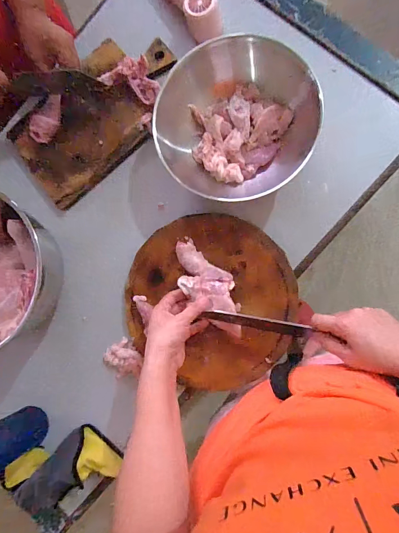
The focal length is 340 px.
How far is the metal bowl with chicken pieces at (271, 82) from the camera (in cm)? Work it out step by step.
Opposite edges: (152, 115), (323, 115)
True span ≈ 26.9 cm
Span in the image = 323 - 152 = 171 px
Depth = focal length * true span / span in the image = 340 * 26.9 / 171 = 53.5 cm
